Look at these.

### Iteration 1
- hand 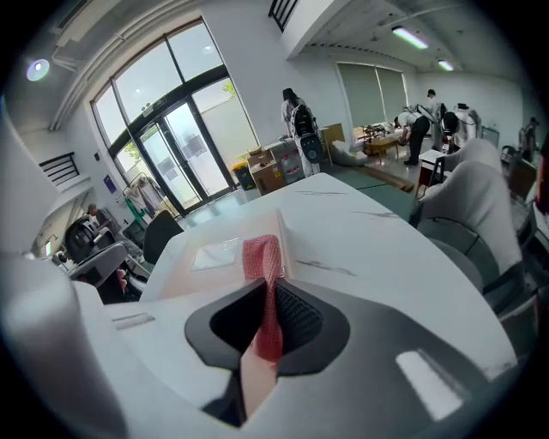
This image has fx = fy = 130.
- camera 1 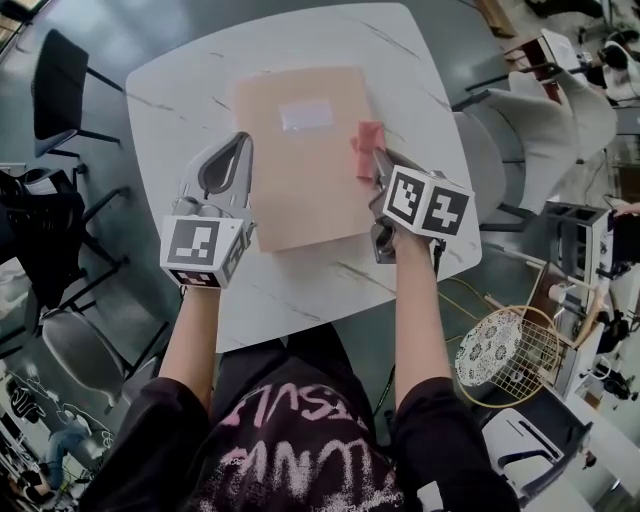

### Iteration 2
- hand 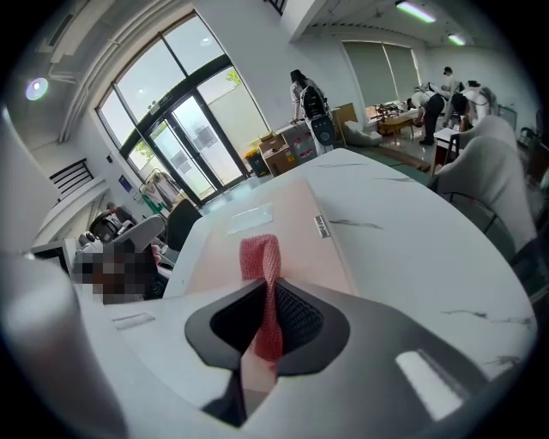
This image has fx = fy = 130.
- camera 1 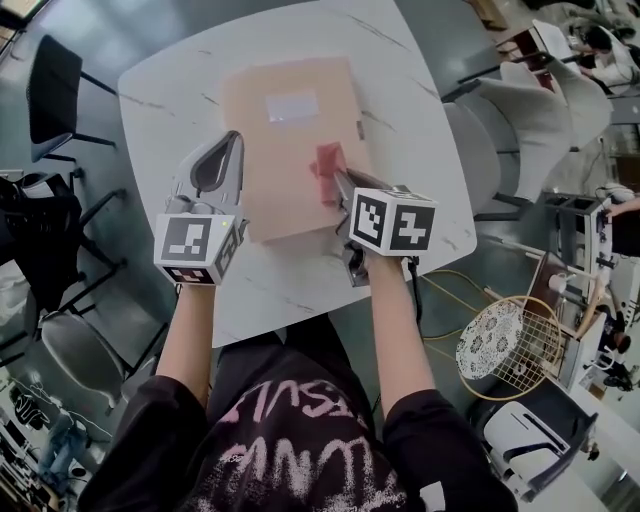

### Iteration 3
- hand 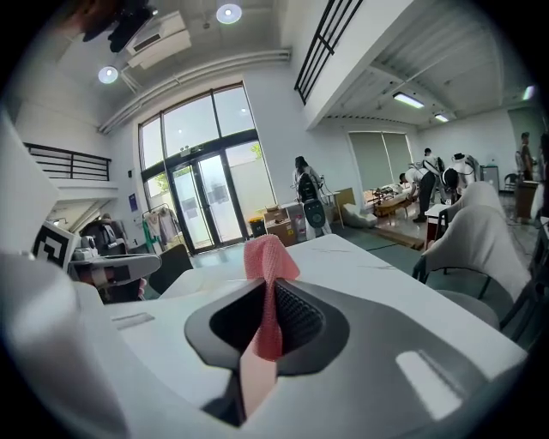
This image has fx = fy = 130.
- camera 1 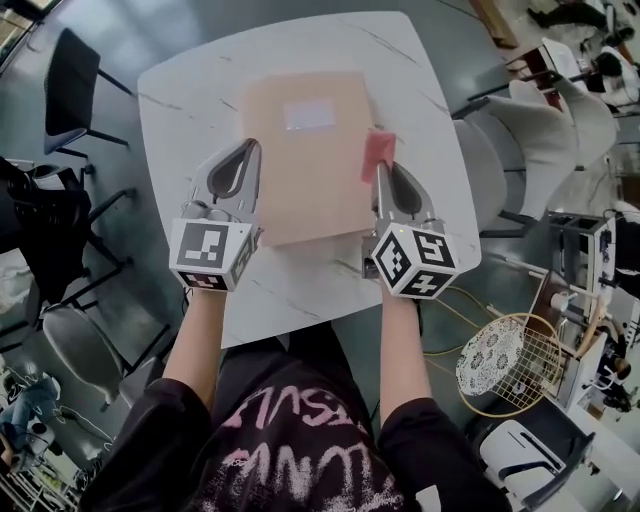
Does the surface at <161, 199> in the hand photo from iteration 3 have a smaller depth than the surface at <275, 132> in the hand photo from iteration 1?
No
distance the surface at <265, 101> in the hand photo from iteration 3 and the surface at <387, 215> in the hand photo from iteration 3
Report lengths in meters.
3.96 m
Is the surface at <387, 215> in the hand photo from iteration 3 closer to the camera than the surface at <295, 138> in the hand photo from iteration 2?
No
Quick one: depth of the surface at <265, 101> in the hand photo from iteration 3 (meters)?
2.48 m
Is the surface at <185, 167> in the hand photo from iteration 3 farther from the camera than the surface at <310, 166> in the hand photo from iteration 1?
Yes
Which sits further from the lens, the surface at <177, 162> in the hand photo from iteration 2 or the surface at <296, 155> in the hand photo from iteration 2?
The surface at <177, 162> in the hand photo from iteration 2
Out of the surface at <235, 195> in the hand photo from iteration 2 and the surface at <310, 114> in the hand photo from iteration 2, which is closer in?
The surface at <310, 114> in the hand photo from iteration 2
